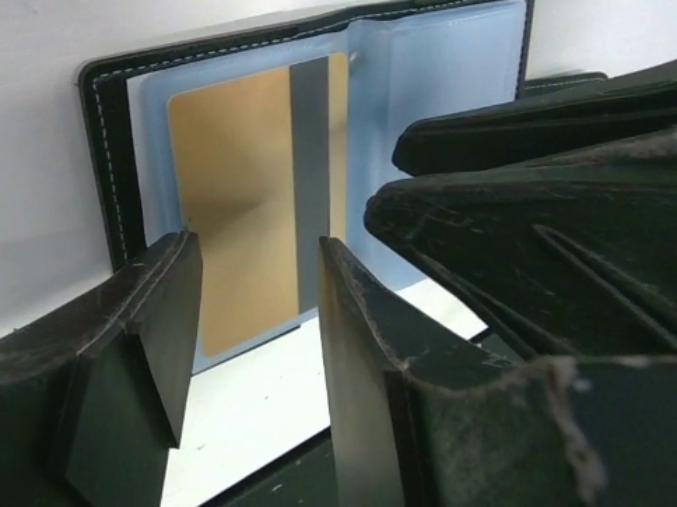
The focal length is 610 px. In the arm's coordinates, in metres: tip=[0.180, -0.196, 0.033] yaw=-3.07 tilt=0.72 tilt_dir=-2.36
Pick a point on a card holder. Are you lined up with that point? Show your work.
Card holder: at (248, 123)
Going straight down, the gripper lands at: (215, 211)
Offset right in the image ≈ 0.012 m
Offset up in the image ≈ 0.022 m
Image right, in the arm's axes = (cos(yaw), sin(yaw)) = (cos(-3.07), sin(-3.07)) = (-0.997, -0.072)
Image up, in the arm's axes = (-sin(yaw), cos(yaw)) = (0.072, -0.997)
Move = offset right · image right + offset up · image up = 0.012 · (-0.997, -0.072) + 0.022 · (0.072, -0.997) = (-0.010, -0.023) m
Goal = tip + move = (0.180, -0.196) + (-0.010, -0.023) = (0.170, -0.219) m
Distance to move = √((-0.010)² + (-0.023)²) = 0.025 m
Lined up (within 0.02 m)? 0.025 ≥ 0.02, so no
